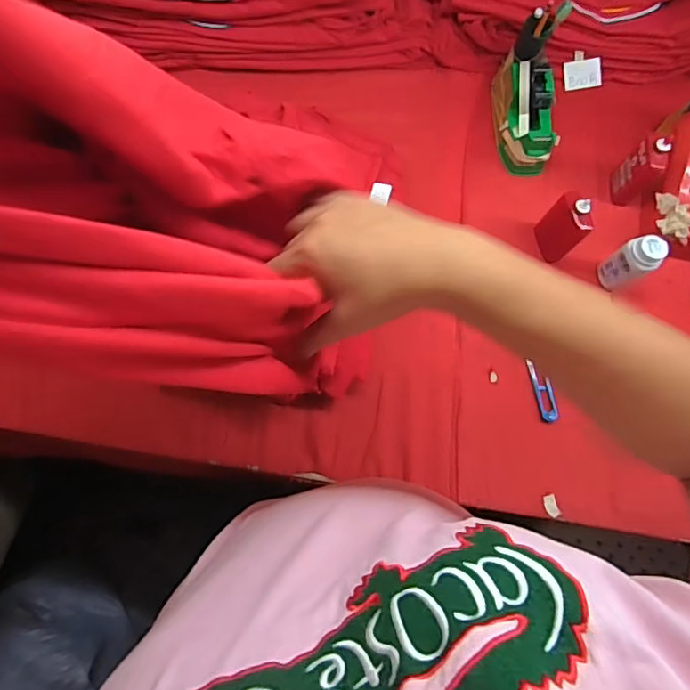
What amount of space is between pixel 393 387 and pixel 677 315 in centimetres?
38.0

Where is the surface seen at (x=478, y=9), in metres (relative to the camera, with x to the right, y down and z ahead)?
(0.192, -0.489, 0.702)

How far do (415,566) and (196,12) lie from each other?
772 millimetres

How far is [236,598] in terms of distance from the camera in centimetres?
31.1

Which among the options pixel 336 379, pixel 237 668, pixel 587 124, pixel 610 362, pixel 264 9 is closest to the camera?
pixel 237 668

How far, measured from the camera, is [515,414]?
674 mm

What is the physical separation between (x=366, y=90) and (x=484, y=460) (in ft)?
1.833

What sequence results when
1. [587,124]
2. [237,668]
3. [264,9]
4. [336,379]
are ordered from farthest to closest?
[587,124] > [264,9] > [336,379] > [237,668]

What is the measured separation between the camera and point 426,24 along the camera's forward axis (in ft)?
2.444

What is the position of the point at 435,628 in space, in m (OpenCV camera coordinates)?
(0.040, 0.124, 0.258)

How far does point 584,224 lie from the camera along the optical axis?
629 mm

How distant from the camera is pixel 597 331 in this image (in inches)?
12.84

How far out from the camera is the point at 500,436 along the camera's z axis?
0.674 meters

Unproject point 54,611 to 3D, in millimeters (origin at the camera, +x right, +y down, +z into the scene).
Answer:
(-493, 437, 923)

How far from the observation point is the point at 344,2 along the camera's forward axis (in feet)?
2.312

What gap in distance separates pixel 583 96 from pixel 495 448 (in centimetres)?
56.2

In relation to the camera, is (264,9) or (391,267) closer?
(391,267)

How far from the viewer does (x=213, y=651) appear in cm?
27.3

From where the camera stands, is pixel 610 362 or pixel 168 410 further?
pixel 168 410

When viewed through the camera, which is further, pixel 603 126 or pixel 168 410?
pixel 603 126

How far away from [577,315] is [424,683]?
21.3cm

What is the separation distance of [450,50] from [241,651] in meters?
0.818

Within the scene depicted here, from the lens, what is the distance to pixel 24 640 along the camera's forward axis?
33.72 inches
